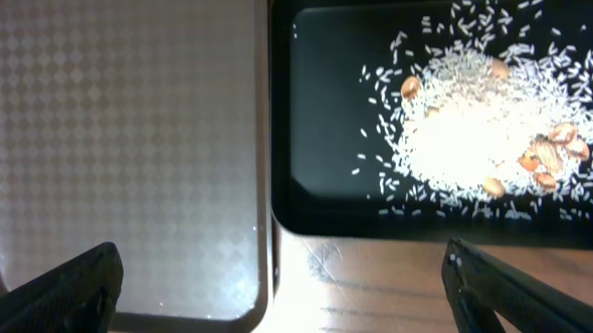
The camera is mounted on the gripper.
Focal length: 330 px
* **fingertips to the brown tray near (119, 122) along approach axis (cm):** 21.1
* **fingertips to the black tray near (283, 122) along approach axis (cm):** 18.2
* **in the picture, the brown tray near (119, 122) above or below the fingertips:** above
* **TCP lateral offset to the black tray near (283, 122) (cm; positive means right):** +0.6
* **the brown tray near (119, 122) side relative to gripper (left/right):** left
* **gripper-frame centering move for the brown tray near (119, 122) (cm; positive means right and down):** -14.6, +3.0
